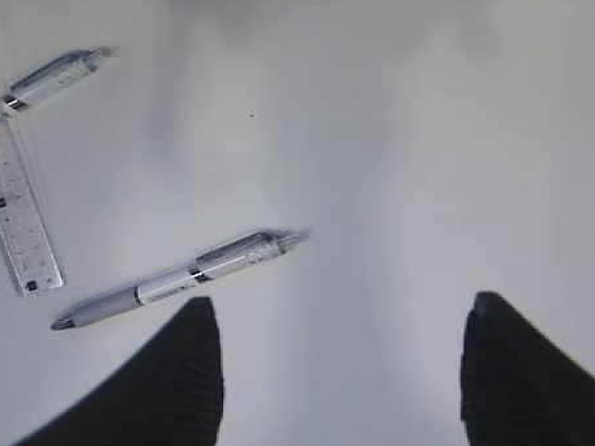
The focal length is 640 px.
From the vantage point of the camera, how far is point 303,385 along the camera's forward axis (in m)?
0.361

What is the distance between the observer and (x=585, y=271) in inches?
12.91

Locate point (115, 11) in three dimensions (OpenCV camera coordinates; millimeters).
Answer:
(-101, -118, 358)

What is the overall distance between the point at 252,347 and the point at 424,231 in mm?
115

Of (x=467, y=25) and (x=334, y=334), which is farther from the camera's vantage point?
(x=334, y=334)

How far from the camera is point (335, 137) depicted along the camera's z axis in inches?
13.51

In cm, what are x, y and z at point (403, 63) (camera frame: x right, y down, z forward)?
(5.6, -8.5, 33.2)

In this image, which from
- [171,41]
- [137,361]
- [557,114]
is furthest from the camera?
[171,41]

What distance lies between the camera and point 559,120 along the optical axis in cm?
32.1

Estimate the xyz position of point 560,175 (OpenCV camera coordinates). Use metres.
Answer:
(0.137, -0.025, 0.324)

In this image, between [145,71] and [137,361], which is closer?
[137,361]

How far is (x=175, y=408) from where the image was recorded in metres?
0.095

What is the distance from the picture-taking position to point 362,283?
0.349 meters

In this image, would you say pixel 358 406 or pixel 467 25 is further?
pixel 358 406

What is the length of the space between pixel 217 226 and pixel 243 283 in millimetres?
35

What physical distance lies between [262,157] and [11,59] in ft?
0.506

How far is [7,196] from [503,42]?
28.6 cm

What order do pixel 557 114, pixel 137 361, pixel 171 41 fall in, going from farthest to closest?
1. pixel 171 41
2. pixel 557 114
3. pixel 137 361

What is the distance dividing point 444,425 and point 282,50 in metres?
0.221

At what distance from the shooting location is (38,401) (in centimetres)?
38.9

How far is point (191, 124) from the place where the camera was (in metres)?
0.357

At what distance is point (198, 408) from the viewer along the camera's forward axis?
0.350 feet

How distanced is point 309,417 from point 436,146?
6.46 inches
